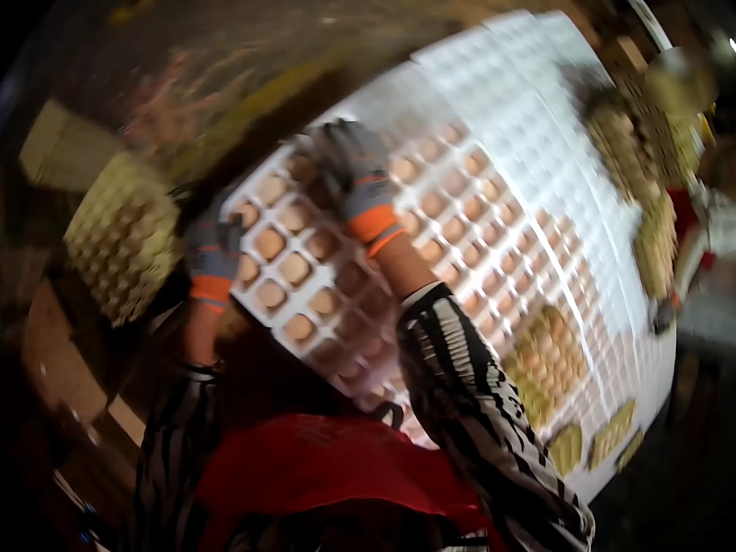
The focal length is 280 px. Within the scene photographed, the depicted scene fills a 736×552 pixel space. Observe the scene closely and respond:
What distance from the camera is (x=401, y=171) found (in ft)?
1.468

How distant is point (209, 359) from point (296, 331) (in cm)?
17.0

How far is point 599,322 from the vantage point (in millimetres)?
598

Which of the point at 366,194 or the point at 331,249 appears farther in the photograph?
the point at 331,249

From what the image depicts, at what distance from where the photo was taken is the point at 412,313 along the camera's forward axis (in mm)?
321

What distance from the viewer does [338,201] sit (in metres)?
0.321

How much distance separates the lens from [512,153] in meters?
0.470

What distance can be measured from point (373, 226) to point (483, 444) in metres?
0.263

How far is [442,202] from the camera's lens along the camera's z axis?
0.453 metres

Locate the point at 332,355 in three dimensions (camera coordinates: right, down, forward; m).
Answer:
(-0.060, 0.132, 0.457)

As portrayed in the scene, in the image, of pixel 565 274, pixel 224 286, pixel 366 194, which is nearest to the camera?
pixel 366 194

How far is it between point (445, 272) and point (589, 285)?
0.448 m

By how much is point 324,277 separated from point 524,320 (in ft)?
1.357

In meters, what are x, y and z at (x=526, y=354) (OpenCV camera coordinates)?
(0.312, 0.160, 0.482)

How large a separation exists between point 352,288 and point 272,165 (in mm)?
230

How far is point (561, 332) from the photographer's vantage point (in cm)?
49.0

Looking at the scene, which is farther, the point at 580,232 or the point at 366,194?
the point at 580,232

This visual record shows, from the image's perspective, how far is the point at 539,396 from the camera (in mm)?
520

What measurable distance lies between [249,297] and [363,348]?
20.4 centimetres

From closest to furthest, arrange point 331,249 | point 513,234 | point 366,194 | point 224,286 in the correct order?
1. point 366,194
2. point 224,286
3. point 331,249
4. point 513,234

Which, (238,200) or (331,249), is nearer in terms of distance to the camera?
(238,200)

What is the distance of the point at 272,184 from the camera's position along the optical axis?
415 millimetres

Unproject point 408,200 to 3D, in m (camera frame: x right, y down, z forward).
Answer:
(0.063, -0.119, 0.433)
